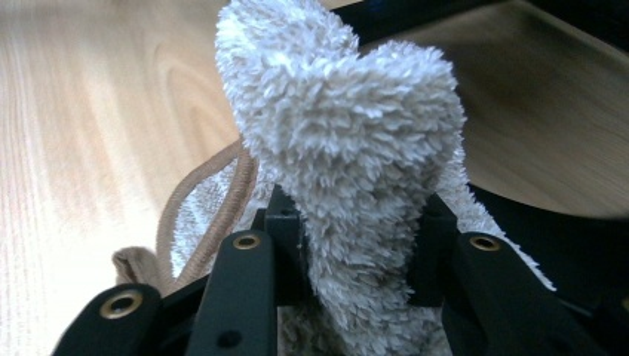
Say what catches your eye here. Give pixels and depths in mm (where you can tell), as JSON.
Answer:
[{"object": "fluffy beige cloth", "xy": [349, 140], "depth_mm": 71}, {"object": "tan cord", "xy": [232, 205]}]

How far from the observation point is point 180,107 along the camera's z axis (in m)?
0.173

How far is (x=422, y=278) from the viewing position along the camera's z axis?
7.9 centimetres

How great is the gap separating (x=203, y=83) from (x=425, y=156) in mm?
151

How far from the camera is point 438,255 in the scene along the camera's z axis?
0.077 meters

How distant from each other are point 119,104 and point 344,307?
164 millimetres

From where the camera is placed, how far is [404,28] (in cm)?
21.9

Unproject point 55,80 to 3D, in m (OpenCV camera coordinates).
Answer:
(-0.148, -0.055, 0.184)

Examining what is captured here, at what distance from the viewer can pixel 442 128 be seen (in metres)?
0.073

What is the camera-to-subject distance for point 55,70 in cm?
18.9

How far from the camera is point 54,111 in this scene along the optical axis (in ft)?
0.555

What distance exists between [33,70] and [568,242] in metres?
0.280

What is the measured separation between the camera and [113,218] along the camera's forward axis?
0.134 meters

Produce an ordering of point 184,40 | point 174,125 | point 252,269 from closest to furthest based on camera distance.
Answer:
point 252,269 → point 174,125 → point 184,40

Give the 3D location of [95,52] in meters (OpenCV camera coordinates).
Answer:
(-0.136, -0.078, 0.200)

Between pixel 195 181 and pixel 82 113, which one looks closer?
pixel 195 181

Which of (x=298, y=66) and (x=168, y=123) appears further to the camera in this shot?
(x=168, y=123)
